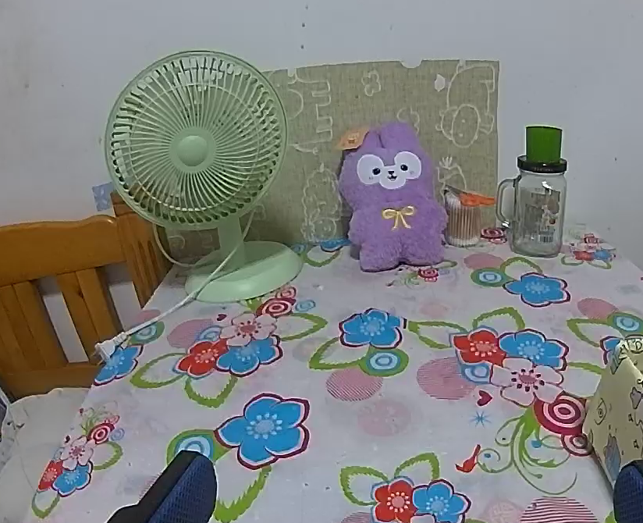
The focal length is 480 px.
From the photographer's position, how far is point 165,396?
1.509 feet

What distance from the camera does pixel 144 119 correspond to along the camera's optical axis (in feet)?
1.676

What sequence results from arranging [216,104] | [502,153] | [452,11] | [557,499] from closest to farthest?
[557,499] < [216,104] < [452,11] < [502,153]

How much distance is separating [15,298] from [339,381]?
2.403 ft

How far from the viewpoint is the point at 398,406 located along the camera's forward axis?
1.319ft

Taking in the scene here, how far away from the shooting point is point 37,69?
0.689 m

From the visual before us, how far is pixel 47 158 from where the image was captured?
2.460 feet

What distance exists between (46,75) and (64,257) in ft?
1.057

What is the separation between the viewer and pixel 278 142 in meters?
0.559

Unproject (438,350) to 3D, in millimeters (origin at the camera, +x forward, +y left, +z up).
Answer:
(472, -118, -90)

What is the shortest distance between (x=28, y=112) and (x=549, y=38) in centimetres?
89.1

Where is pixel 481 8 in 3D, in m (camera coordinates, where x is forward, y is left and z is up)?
(0.650, -0.229, 0.404)

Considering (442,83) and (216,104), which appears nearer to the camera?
(216,104)

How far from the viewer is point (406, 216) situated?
0.647m

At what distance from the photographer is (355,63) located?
69.6 cm

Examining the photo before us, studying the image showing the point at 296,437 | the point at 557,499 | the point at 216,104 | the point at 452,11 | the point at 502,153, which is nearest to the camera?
the point at 557,499

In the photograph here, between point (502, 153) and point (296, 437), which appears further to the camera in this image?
point (502, 153)

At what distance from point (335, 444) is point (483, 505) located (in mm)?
130

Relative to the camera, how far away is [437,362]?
1.485ft

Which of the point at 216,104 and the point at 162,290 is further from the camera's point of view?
the point at 162,290

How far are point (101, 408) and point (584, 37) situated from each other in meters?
0.864

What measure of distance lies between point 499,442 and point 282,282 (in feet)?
1.296

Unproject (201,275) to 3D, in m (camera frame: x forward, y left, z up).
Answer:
(0.673, 0.172, -0.018)
